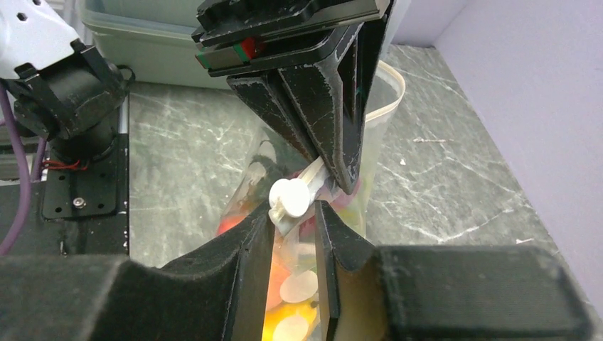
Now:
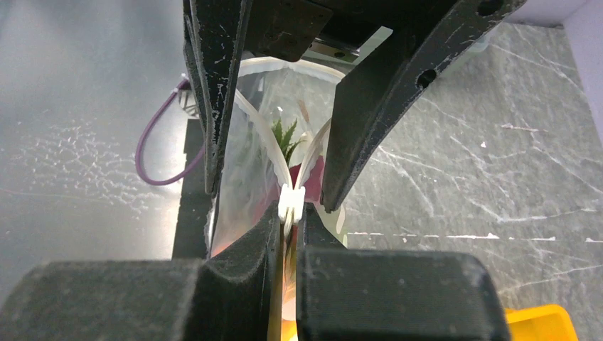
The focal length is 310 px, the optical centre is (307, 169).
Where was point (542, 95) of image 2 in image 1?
[439, 107]
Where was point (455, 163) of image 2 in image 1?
[381, 187]
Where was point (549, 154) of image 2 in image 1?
[461, 162]
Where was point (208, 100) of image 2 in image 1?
moved
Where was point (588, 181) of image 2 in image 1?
[498, 183]
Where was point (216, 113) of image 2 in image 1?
moved
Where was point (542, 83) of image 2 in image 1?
[435, 96]
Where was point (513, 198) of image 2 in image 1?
[445, 214]
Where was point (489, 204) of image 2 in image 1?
[425, 225]
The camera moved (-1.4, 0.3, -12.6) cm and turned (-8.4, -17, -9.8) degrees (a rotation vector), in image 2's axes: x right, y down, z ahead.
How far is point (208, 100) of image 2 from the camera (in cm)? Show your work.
Same point in image 1: it moved, so can't triangulate
Depth by eye ≈ 11.8 cm
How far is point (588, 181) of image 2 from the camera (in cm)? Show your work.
Same point in image 1: (498, 183)
Lens distortion: small
Without the rotation = (498, 183) rotated by (8.4, 17, 9.8) degrees = (654, 186)
Disparity in x = 654 − 588 = 66 px
Pixels from centre = 654 − 307 = 347 px
Depth = (focal length × move right − pixels from centre × move ahead) / disparity = (310 × (-1.4) − 347 × (-12.6)) / 66 = (-434 − (-4372.2)) / 66 = 3938.2 / 66 = 59.7 cm
